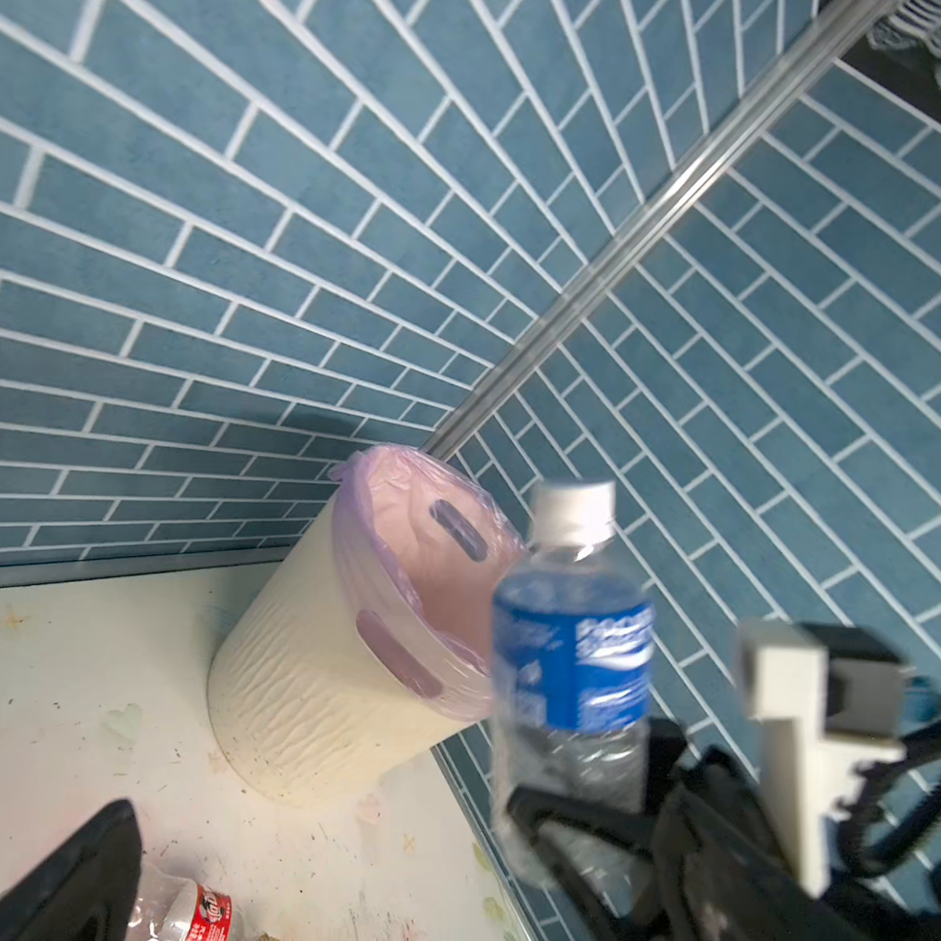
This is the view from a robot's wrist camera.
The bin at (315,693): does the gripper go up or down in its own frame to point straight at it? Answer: down
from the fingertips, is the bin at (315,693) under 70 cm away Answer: yes
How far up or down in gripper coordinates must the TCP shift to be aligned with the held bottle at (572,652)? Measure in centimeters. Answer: down by 5.1 cm
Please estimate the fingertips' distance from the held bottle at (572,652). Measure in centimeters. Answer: 13.4 cm
